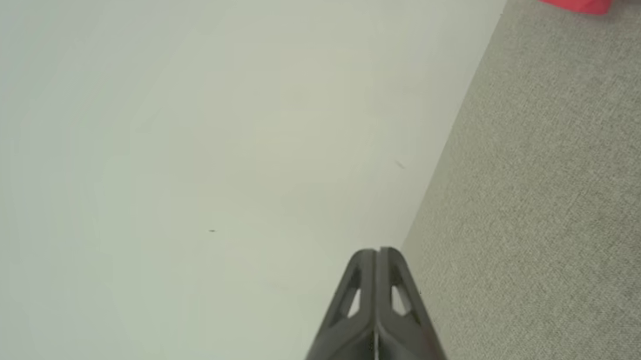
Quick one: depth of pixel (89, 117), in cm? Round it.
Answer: 63 cm
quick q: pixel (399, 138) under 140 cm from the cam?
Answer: yes
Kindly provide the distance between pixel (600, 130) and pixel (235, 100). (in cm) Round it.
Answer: 48 cm
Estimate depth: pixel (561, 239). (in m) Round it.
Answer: 0.22 m
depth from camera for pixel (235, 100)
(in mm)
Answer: 607 mm
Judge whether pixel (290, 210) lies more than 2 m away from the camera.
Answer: no
